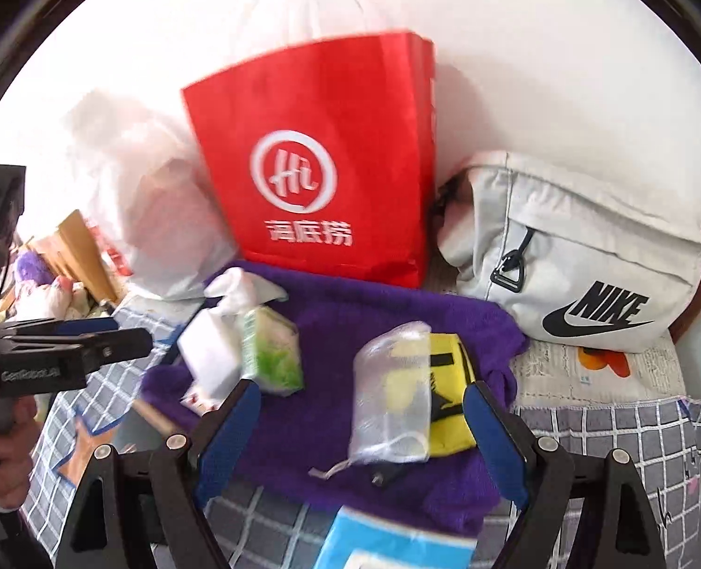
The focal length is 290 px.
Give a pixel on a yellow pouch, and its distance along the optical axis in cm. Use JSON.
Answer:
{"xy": [450, 395], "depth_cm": 20.3}

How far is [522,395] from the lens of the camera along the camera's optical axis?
0.723 ft

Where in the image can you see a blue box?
(389, 558)

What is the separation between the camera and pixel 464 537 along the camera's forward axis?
0.109m

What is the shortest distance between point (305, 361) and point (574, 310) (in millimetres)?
269

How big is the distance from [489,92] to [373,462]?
1.225 feet

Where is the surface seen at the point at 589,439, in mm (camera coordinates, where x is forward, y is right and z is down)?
(169, 223, 140)

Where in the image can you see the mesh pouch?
[394, 395]

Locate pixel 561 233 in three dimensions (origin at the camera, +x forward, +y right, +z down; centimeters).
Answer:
(19.4, 17.7, -4.7)

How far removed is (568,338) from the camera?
23.1 centimetres

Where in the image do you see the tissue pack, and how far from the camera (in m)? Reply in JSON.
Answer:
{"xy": [272, 353], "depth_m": 0.241}

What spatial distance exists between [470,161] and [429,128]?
0.049m

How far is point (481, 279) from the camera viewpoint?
0.259 meters

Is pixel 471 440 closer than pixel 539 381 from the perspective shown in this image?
Yes

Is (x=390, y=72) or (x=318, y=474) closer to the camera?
(x=390, y=72)

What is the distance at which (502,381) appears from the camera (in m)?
0.202

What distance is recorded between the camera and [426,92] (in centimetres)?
20.5

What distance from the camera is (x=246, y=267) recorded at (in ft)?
1.144

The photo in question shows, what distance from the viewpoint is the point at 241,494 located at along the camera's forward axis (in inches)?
7.28

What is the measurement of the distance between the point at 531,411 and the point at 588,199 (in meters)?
0.195

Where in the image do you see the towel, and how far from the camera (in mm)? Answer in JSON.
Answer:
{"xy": [356, 315], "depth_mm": 308}
